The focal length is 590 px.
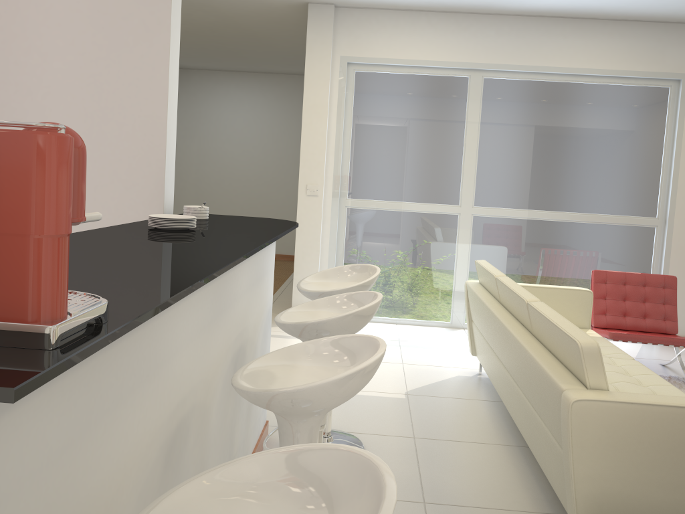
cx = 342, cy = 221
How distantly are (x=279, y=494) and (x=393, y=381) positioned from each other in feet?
11.2

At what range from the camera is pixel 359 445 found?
3245mm

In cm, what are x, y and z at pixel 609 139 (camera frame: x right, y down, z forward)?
(268, -83, 595)

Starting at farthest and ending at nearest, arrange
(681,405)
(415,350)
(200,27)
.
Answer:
(200,27), (415,350), (681,405)

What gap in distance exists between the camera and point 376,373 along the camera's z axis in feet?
15.0

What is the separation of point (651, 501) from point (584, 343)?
0.60 meters

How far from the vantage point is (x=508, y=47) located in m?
5.88

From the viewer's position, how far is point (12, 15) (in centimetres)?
323

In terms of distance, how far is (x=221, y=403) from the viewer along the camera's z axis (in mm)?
2227

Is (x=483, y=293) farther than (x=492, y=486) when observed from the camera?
Yes

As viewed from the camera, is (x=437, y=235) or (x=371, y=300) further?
(x=437, y=235)

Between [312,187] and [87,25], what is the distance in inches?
120

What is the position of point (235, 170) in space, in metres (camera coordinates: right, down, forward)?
(-1.85, -0.89, 10.25)

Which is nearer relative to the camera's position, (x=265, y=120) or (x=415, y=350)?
(x=415, y=350)

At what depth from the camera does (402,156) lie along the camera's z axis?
6.07m

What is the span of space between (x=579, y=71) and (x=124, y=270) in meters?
5.45

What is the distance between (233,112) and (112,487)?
9338 millimetres

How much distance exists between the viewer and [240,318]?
2466 mm

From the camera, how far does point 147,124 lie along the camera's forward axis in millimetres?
3237

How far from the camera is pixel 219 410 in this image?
2.19 metres

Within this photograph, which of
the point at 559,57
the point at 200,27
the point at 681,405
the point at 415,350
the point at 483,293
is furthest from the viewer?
the point at 200,27

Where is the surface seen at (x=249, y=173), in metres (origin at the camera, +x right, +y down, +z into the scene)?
(-1.61, -0.85, 10.24)

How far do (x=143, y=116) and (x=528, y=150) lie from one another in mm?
4061
